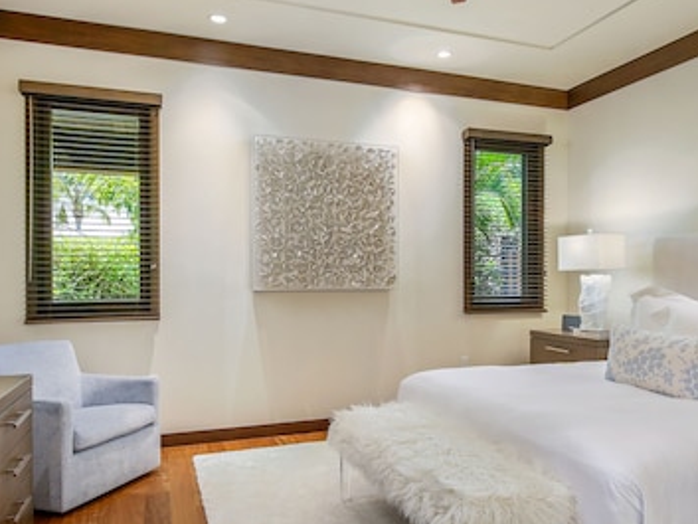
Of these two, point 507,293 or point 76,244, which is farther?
point 507,293

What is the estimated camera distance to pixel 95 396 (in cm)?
369

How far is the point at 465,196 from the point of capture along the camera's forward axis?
16.3 ft

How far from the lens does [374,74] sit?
473 centimetres

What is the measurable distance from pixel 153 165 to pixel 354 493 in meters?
2.56

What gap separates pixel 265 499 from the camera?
317cm

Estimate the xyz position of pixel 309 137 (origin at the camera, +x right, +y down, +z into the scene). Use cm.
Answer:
(-28, -94, 454)

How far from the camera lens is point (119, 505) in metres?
3.20

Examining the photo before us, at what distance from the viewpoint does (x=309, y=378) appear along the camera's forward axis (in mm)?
4549

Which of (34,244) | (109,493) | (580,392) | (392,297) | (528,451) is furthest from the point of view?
(392,297)

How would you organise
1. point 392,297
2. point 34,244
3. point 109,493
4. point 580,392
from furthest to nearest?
point 392,297, point 34,244, point 109,493, point 580,392

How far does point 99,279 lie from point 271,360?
4.26ft

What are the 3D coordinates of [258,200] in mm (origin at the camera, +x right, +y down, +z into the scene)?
(-643, -442, 4380)

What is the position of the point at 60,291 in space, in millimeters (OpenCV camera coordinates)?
(-1874, 198, 4050)

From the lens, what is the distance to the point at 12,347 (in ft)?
11.3

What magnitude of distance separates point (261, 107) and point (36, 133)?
1.48 metres

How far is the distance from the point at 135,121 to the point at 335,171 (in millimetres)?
1422

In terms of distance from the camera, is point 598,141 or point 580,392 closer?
point 580,392

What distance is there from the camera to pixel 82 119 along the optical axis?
413 centimetres

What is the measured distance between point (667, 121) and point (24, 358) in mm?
4490

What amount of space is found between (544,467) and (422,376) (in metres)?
1.25

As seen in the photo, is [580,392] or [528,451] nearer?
[528,451]

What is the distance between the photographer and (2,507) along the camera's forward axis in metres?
2.28
